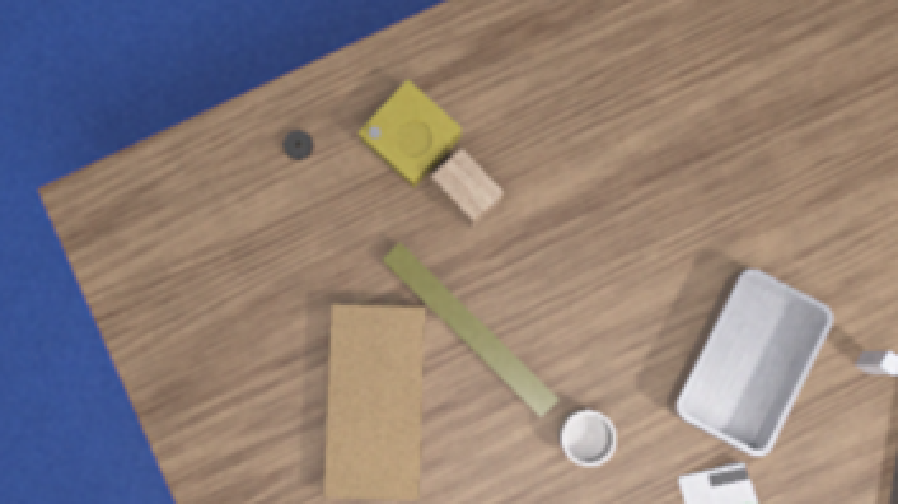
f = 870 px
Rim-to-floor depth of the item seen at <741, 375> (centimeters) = 4.2
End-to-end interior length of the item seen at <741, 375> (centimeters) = 16.6
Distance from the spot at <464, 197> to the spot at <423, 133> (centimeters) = 8.9
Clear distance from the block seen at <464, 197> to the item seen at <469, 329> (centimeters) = 6.8
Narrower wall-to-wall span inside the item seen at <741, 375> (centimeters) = 9.8
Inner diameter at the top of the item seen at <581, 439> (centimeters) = 5.1
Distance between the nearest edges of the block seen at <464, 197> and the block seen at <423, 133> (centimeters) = 1.3
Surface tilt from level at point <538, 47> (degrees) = 0
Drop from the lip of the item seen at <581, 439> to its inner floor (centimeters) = 3.1
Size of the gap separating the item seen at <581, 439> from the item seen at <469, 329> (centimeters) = 2.1
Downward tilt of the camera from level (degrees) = 83
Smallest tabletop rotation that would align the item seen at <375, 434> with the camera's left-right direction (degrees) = 88
